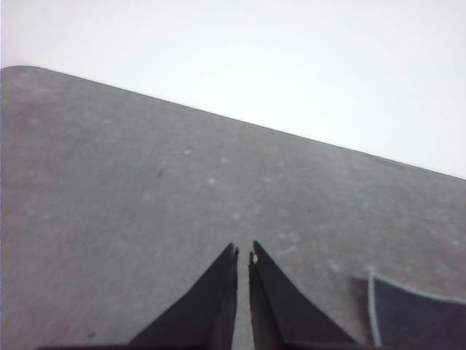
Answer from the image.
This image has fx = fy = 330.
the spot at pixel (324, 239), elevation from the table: 0.000 m
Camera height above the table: 0.283 m
